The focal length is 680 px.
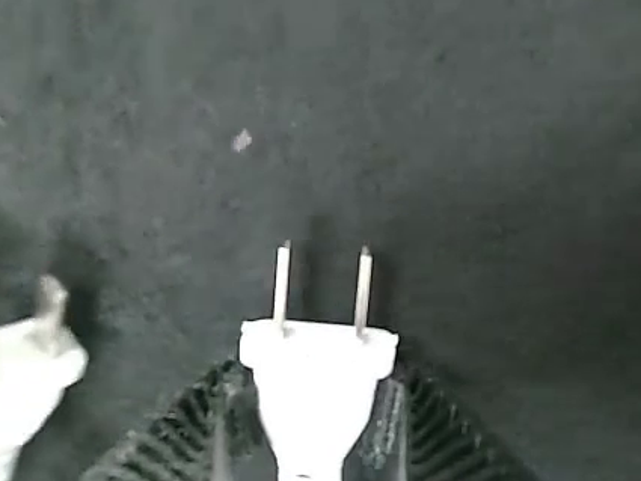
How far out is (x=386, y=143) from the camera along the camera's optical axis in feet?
0.359

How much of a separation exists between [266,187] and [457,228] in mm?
33

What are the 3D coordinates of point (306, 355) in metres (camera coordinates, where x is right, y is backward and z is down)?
(-0.002, -0.113, 0.019)

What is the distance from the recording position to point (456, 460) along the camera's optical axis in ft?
0.320

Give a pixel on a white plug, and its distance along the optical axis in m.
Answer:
(318, 358), 0.113 m

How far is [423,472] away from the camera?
9.6 cm

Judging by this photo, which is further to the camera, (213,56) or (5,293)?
(5,293)

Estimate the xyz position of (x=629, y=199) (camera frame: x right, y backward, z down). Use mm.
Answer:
(50, -109, -7)

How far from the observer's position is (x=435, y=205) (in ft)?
0.370

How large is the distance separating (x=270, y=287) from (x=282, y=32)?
4.3cm

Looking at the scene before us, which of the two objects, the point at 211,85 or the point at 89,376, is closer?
the point at 211,85

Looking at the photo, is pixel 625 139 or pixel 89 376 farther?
pixel 89 376

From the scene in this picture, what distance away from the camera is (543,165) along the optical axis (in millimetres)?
108

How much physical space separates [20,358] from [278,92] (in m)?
0.065

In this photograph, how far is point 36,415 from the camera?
0.410 feet

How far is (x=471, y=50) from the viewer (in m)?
0.103

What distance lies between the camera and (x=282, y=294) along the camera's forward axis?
4.67 inches

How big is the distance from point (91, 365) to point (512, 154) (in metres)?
0.086
